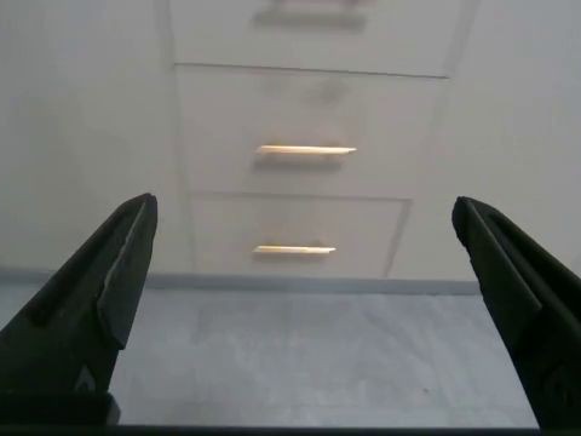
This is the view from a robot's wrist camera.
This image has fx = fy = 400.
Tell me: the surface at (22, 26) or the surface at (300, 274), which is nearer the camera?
the surface at (22, 26)
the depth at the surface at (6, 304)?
around 0.84 metres
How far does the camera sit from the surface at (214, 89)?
around 0.58 metres
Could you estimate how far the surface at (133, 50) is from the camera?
around 0.54 metres
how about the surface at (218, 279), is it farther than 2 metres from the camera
no
